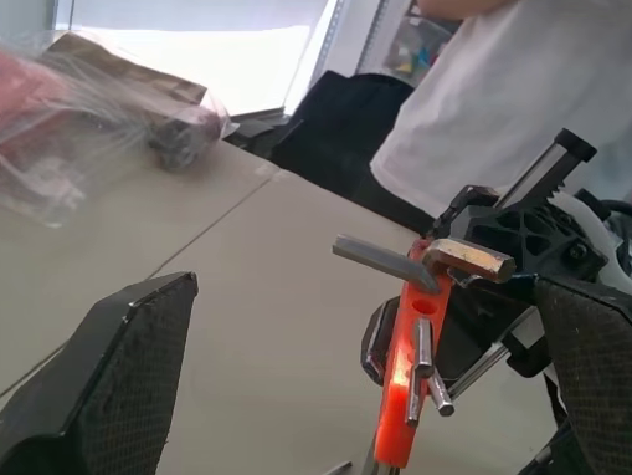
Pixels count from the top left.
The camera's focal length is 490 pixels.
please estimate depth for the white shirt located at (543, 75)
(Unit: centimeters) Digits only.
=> 65.3
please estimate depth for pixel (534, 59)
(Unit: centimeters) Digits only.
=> 65.1
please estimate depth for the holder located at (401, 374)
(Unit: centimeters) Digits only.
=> 10.1
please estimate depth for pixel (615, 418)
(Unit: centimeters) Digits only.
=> 7.3
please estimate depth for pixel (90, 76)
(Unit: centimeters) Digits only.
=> 55.5
